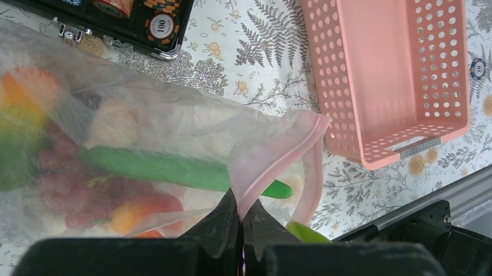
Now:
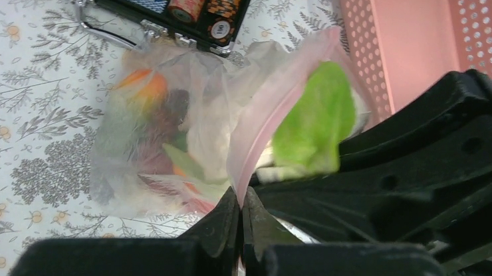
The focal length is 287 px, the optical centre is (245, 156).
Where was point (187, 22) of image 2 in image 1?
[118, 18]
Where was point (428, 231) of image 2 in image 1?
out of view
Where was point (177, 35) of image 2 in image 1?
[106, 38]
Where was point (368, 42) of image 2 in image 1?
[331, 41]
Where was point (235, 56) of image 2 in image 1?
[182, 56]
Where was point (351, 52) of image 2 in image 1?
[311, 46]
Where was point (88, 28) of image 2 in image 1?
out of view
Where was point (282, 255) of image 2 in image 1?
on the gripper
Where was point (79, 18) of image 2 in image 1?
out of view
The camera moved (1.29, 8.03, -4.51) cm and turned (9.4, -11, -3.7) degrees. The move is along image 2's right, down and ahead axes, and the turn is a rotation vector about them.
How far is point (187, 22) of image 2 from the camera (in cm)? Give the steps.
In image 1: (118, 18)
Lens distortion: small
Corrected for the turn = (118, 18) rotated by (-9.4, 11, 3.7) degrees = (191, 73)
Disparity in y = 73 - 22 = 51 px
Pixels from centre = 73 - 156 = -83 px
Depth = (focal length * move down - pixels from centre * move ahead) / disparity = (287 * 8.03 - (-83) * (-4.51)) / 51 = (2304.61 - 374.33) / 51 = 1930.28 / 51 = 37.8 cm
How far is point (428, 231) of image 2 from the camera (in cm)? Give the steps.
In image 1: out of view, so can't triangulate
Depth by eye ~ 12.7 cm
